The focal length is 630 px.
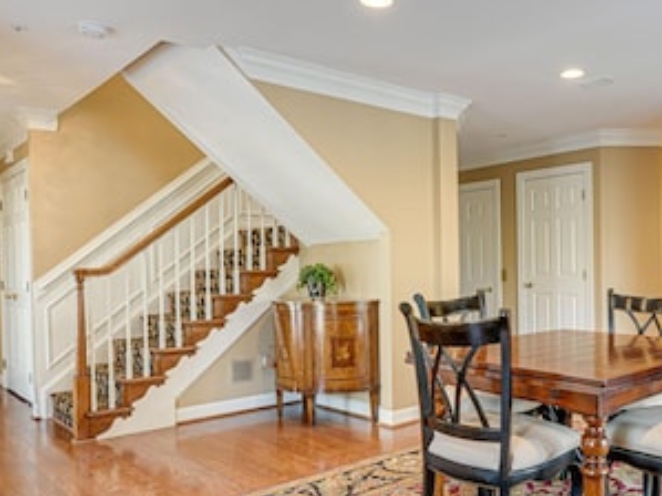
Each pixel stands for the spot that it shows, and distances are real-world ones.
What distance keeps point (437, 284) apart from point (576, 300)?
6.67ft

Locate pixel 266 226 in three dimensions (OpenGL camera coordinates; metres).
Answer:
(-0.50, 0.17, -5.82)

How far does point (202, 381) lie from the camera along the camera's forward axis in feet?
16.9

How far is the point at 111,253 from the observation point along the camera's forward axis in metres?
5.91

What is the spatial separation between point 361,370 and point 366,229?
3.44ft

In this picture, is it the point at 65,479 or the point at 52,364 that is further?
the point at 52,364

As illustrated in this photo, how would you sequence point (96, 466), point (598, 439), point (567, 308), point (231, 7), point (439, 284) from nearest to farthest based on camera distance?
point (598, 439)
point (231, 7)
point (96, 466)
point (439, 284)
point (567, 308)

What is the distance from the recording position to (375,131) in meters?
4.66

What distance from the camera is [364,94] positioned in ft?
15.0

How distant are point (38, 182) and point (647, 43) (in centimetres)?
468

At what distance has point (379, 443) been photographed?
410 cm

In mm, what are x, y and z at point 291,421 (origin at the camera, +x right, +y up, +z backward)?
(-258, -1300, -4855)

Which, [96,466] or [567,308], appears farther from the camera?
[567,308]

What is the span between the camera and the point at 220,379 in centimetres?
524

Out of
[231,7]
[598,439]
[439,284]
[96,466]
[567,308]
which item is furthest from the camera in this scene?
[567,308]

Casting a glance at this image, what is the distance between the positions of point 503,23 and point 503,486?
2.38 meters

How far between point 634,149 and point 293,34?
12.5 feet

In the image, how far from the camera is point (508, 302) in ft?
22.8

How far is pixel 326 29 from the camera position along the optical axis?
11.7 ft

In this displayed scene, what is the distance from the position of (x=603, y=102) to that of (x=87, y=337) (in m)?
4.29

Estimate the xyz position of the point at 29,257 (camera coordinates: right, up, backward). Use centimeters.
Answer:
(-229, -10, -569)

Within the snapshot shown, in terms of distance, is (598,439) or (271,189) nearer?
(598,439)

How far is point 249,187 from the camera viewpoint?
5204mm
